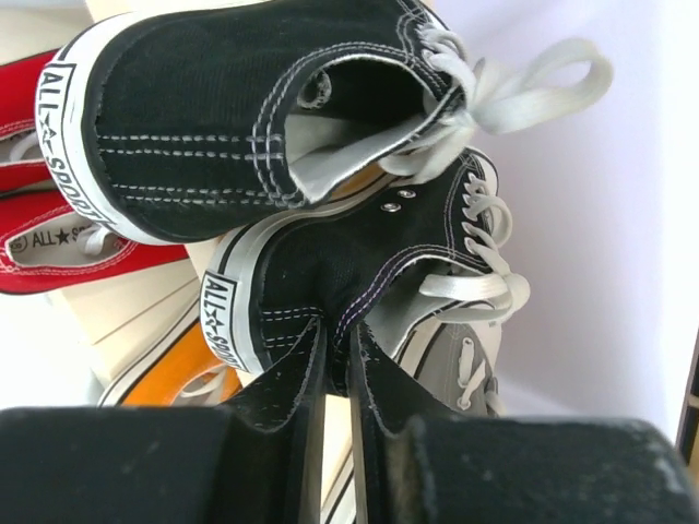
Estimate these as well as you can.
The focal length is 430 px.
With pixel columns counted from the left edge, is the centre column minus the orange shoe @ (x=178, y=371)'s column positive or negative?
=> Positive
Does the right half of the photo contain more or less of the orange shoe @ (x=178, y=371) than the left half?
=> Less
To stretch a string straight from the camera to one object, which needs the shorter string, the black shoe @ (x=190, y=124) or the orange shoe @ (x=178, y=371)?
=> The black shoe
